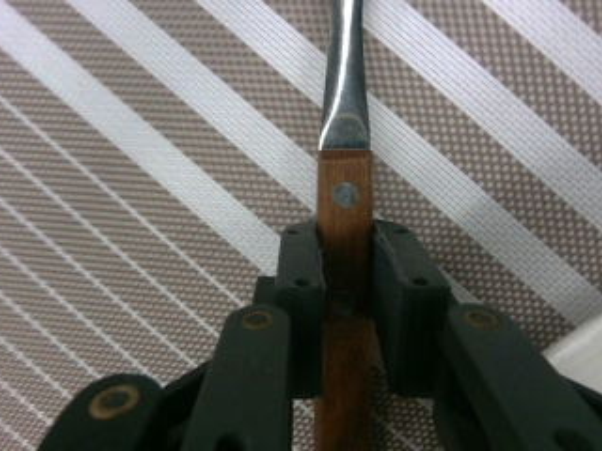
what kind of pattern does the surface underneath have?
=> white stripes on a brownish-grey weave
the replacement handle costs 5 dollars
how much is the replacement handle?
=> the replacement handle costs 5 dollars.
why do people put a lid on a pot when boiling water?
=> a lid keeps the heat in so the water boils faster.
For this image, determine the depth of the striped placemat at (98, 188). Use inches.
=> 4.9 inches
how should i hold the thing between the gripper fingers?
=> grip it firmly by the handle so it doesn't twist or slip.
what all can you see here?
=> wooden-handled utensil, woven mat, white object at the edge, black gripper
